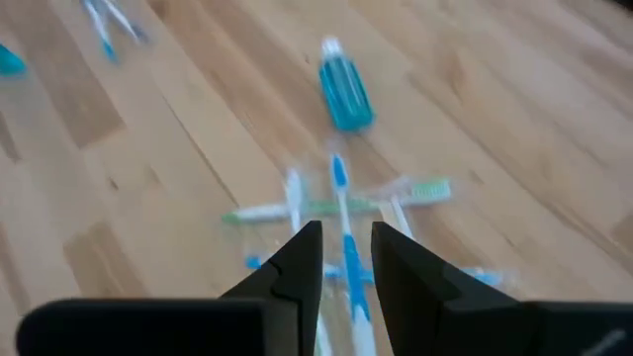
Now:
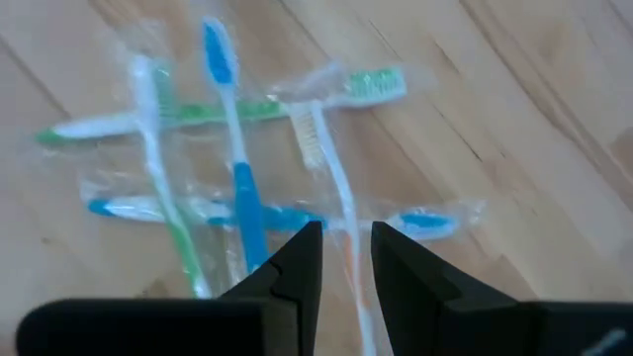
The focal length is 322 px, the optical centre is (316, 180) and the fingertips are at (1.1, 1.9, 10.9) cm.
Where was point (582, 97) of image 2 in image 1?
[578, 201]
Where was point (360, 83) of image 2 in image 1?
[421, 189]
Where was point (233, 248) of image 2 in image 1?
[341, 298]
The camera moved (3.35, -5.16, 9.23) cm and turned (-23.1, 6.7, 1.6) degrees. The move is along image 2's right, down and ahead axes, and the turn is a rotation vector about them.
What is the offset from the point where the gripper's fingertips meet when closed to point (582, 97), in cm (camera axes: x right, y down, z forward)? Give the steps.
In image 1: (578, 201)
Lens distortion: small
Corrected for the turn = (578, 201) rotated by (23.1, -6.7, -1.6) degrees = (532, 64)
Shift in x = 532 − 582 = -50 px
Pixels from centre = 532 − 316 = 216 px
Depth = (focal length × move right − pixels from centre × move ahead) ÷ shift = (322 × 3.35 − 216 × 9.23) ÷ (-50) = (1078.7 − 1993.68) ÷ (-50) = -914.98 ÷ (-50) = 18.3 cm
Right of the camera ≈ 15.3 cm
Down from the camera ≈ -4.7 cm
From the fingertips = (right, down, depth) − fingertips = (15.3, -4.7, 18.3) − (1.1, 1.9, 10.9) = (14.2, -6.6, 7.4) cm
Between the fingers? no
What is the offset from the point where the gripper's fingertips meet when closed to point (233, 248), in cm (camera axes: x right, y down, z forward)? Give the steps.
In image 1: (341, 298)
Lens distortion: small
Corrected for the turn = (341, 298) rotated by (23.1, -6.7, -1.6) degrees = (304, 163)
Shift in y = 163 − 248 = -85 px
Pixels from centre = 163 − 180 = -17 px
Depth = (focal length × move down − pixels from centre × move ahead) ÷ shift = (322 × (-5.16) − (-17) × 9.23) ÷ (-85) = (-1661.52 − (-156.91)) ÷ (-85) = -1504.61 ÷ (-85) = 17.7 cm
Right of the camera = (x − centre x) × depth ÷ focal length = (233 − 316) × 17.7 ÷ 322 = -4.6 cm
Down from the camera = (y − centre y) × depth ÷ focal length = (248 − 180) × 17.7 ÷ 322 = 3.7 cm
From the fingertips = (right, down, depth) − fingertips = (-4.6, 3.7, 17.7) − (1.1, 1.9, 10.9) = (-5.7, 1.8, 6.8) cm
Between the fingers? no
